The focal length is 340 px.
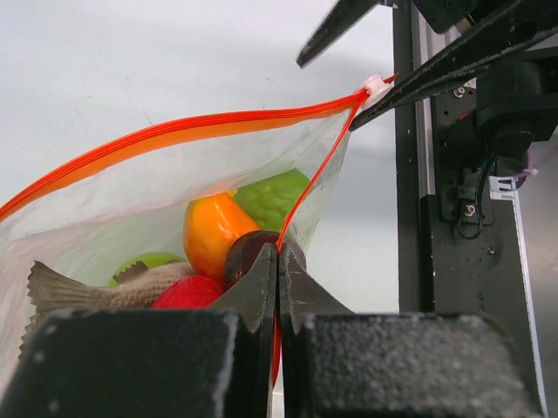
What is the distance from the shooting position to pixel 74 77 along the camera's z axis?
385 mm

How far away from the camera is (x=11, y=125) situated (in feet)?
1.164

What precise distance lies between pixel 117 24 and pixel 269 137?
244mm

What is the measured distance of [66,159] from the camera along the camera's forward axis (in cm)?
35.4

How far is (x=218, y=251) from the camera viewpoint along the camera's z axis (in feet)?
0.702

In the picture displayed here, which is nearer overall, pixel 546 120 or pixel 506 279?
pixel 546 120

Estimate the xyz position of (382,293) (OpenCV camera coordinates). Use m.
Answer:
(0.115, 0.096, 0.376)

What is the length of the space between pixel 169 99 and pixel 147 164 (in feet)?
0.284

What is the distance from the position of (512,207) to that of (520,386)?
0.493 m

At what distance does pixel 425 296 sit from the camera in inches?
15.43

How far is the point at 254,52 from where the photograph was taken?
44.4cm

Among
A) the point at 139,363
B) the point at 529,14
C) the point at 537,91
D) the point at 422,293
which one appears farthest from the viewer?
the point at 422,293

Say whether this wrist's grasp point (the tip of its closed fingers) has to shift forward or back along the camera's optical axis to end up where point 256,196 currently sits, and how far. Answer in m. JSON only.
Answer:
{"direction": "forward", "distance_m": 0.113}

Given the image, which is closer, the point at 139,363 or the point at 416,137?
the point at 139,363

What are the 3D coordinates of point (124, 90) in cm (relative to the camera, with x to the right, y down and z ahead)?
(-18.4, -13.9, 39.2)

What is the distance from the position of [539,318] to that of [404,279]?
17.4 centimetres

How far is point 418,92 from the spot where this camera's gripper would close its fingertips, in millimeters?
97

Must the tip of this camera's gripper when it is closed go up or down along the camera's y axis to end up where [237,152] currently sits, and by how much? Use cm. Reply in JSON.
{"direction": "up", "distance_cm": 8.2}

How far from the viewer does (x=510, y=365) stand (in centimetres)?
2.9

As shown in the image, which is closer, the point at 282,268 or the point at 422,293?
the point at 282,268

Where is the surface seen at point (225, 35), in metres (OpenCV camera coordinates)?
(-0.073, -0.231, 0.444)

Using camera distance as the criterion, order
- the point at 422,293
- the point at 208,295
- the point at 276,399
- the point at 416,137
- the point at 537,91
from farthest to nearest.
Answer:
1. the point at 416,137
2. the point at 422,293
3. the point at 537,91
4. the point at 208,295
5. the point at 276,399

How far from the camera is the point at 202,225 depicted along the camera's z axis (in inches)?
8.67

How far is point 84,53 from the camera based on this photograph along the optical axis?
397 millimetres

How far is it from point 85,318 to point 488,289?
0.458 meters

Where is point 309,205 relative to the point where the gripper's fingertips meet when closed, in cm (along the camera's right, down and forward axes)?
(3.5, -2.2, 23.6)

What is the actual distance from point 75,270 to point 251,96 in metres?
0.281
